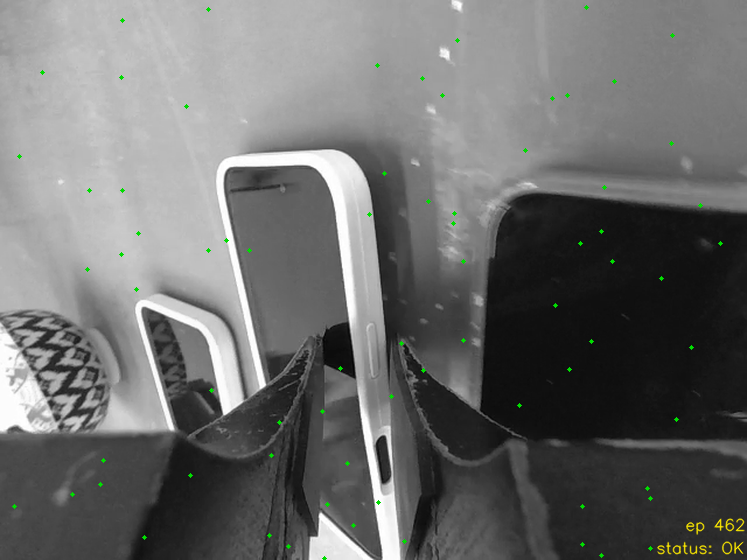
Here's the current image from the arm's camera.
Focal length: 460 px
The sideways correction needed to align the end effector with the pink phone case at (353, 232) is 2mm to the left.
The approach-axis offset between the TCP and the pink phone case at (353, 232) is 12mm.
